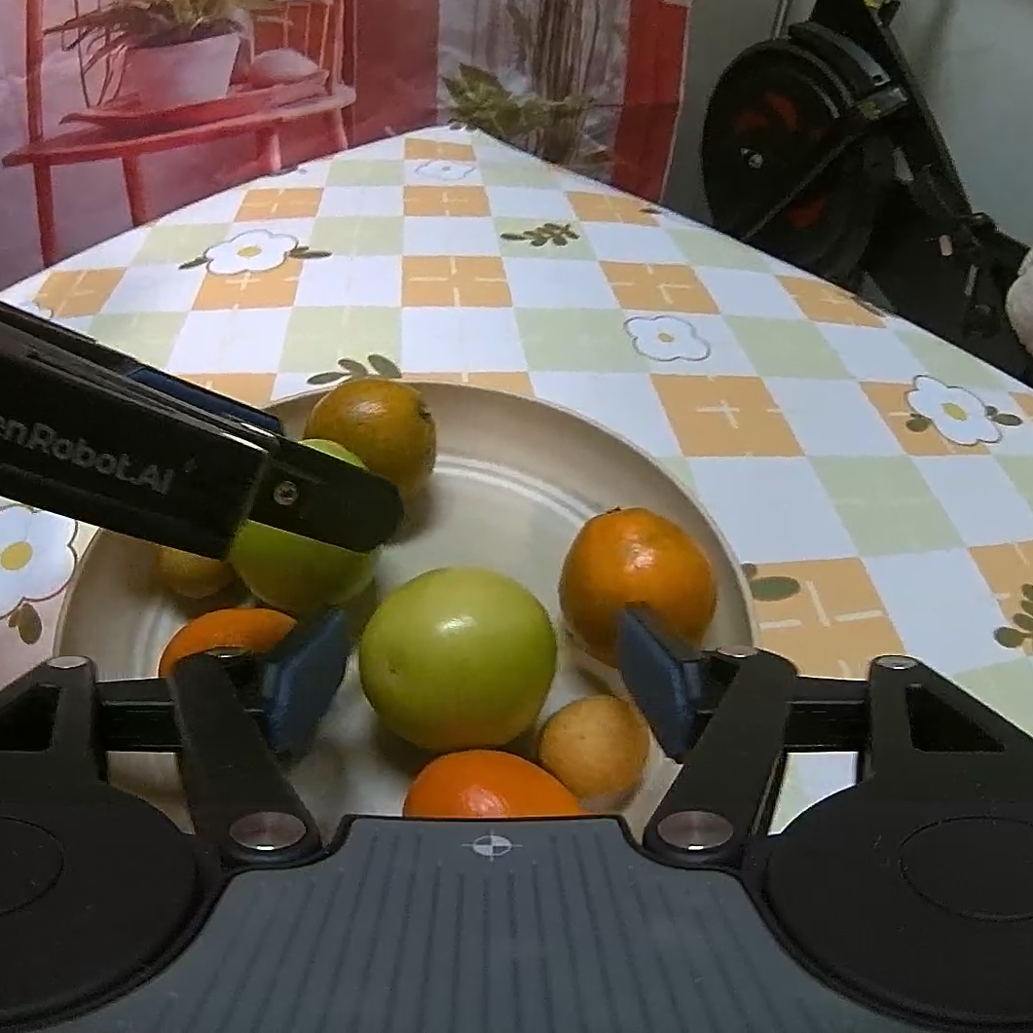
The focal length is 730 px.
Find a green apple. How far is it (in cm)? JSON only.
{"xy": [459, 652], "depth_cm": 13.5}
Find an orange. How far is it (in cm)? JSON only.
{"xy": [632, 556], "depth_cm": 18.4}
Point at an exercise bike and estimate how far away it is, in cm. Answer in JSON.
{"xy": [827, 165], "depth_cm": 102.3}
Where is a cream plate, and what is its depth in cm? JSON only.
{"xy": [524, 472], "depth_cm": 25.5}
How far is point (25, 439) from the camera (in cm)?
8.5
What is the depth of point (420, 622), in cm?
13.8
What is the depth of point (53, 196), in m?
0.771
